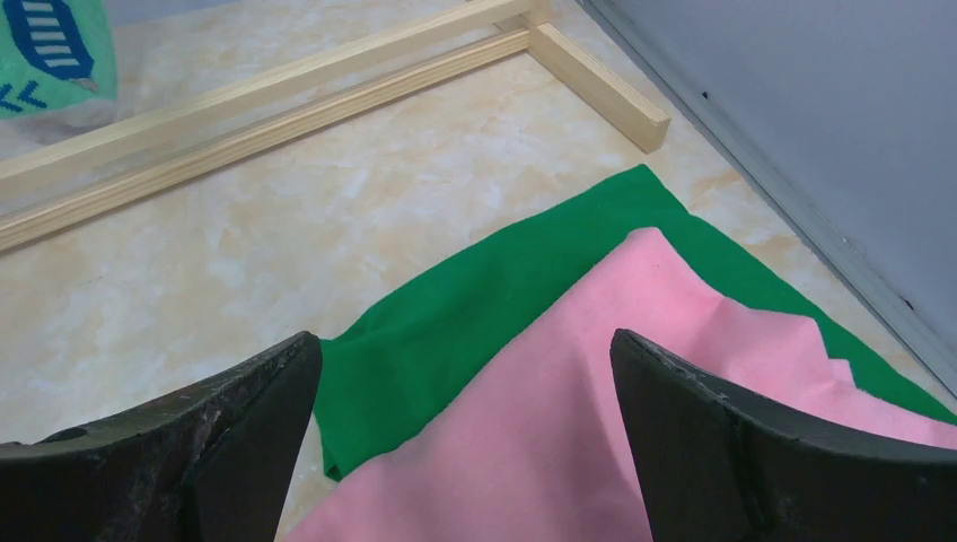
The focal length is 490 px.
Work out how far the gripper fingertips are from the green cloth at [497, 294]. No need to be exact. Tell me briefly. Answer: Estimated at 3 inches.
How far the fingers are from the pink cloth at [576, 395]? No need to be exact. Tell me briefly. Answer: Around 2 inches to the pink cloth at [576, 395].
